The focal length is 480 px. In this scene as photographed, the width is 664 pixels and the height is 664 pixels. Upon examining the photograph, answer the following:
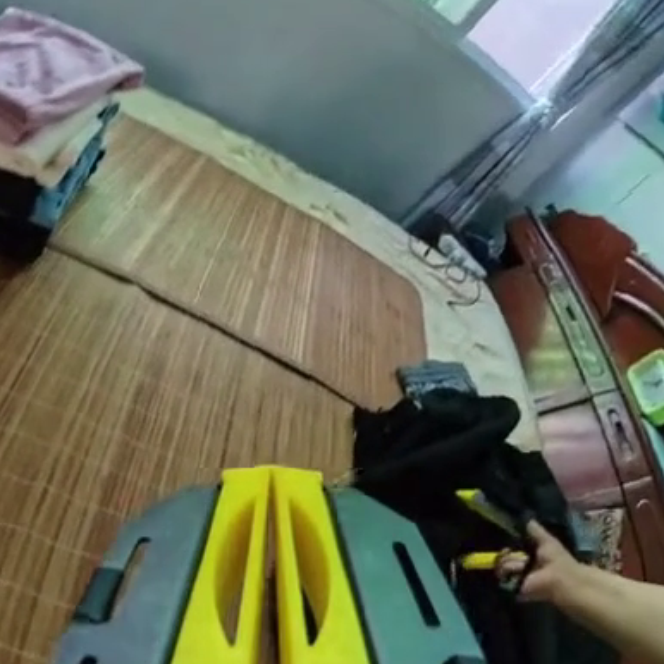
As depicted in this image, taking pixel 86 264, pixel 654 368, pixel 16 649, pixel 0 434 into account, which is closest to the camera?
pixel 16 649

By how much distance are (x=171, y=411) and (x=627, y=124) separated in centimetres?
228.1

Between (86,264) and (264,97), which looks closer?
(86,264)

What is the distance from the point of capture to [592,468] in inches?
43.63

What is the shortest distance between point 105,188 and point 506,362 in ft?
3.831

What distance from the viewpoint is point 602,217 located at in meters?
1.802

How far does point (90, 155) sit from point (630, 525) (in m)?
1.338

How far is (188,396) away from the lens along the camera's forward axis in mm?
707

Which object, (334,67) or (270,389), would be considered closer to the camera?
(270,389)

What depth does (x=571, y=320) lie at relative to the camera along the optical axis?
1.483m

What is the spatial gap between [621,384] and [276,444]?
1.019 meters

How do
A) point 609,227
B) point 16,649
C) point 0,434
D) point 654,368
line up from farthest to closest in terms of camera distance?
point 609,227 > point 654,368 > point 0,434 > point 16,649

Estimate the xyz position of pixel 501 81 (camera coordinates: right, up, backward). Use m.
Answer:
(0.766, 1.160, -2.059)

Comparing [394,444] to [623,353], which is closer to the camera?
[394,444]

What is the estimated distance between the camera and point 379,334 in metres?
1.178

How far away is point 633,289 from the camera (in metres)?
1.512

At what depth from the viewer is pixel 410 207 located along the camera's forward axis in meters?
2.446

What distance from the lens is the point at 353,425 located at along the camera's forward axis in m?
0.896

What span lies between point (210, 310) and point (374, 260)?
0.691m

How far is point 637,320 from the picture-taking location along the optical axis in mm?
1443

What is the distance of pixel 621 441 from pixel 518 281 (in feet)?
2.554

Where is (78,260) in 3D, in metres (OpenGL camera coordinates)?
(-0.416, 0.141, -0.754)

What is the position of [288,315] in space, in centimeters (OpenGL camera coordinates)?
(-8.8, 3.5, -99.5)
